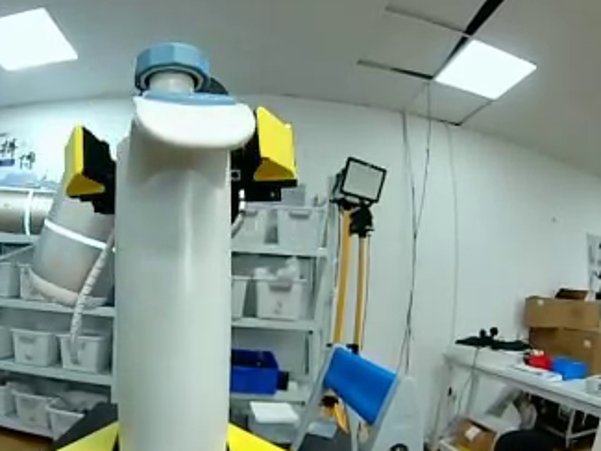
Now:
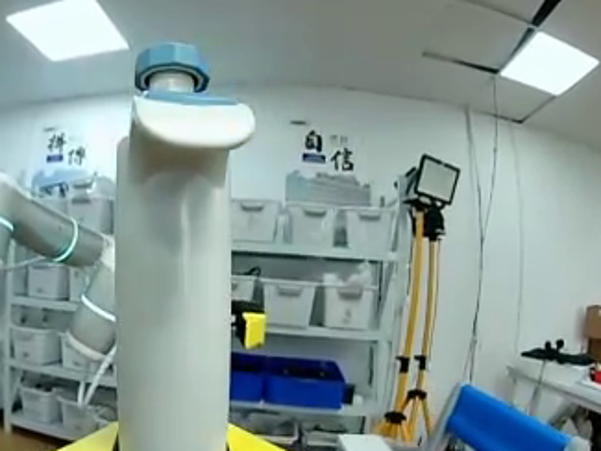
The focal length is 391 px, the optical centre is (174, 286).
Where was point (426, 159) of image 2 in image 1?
[351, 161]
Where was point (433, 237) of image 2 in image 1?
[362, 233]
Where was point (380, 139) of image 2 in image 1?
[316, 142]
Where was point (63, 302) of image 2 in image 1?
[15, 299]
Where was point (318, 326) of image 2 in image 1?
[252, 317]
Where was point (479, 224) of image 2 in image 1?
[413, 221]
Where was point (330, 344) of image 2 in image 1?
[264, 334]
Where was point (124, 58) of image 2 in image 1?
[75, 67]
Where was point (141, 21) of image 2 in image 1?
[90, 33]
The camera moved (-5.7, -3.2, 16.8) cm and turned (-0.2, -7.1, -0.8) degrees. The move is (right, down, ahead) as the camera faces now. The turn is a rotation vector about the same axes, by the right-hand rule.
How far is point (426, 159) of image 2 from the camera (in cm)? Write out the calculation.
In image 1: (351, 161)
Lens distortion: too large to triangulate
Estimated depth ≈ 147.6 cm
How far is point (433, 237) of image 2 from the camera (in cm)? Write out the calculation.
In image 1: (362, 233)
Lens distortion: too large to triangulate
Estimated depth ≈ 182.7 cm
